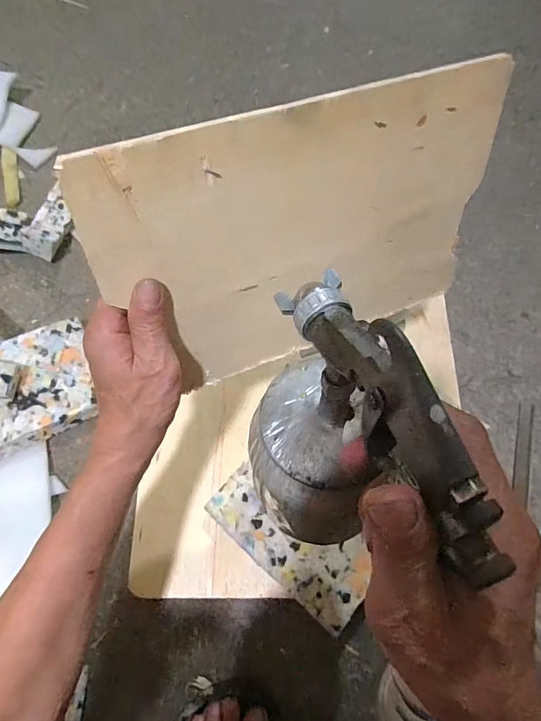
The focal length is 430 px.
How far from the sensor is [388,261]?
0.36 meters

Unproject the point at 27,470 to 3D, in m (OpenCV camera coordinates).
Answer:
(-0.305, 0.137, 0.542)

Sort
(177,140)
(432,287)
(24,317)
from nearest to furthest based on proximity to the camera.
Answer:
(177,140) → (432,287) → (24,317)

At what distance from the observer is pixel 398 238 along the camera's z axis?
0.35 meters

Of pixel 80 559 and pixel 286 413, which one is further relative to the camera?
pixel 80 559

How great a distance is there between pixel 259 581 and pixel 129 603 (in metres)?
0.15

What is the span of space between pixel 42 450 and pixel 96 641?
0.23 meters

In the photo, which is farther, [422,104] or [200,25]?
[200,25]

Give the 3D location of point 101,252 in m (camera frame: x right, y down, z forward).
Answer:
(-0.099, -0.063, 0.254)

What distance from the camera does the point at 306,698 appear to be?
47.7cm

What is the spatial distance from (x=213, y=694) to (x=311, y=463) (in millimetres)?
382

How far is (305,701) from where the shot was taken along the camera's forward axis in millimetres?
475

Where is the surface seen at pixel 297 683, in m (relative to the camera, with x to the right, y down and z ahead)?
(0.029, 0.358, 0.480)

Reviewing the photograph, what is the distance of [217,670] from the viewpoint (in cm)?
48.3

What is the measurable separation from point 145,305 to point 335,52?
0.86 metres

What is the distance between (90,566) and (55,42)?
38.25 inches

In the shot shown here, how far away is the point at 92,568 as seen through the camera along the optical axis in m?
0.28

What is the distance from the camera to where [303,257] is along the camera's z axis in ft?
1.05

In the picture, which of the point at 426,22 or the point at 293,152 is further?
the point at 426,22

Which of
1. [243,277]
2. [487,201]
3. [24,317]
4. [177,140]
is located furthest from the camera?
[487,201]

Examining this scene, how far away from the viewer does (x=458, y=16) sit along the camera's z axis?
0.92 m

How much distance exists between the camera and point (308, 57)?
859mm

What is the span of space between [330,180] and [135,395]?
192mm
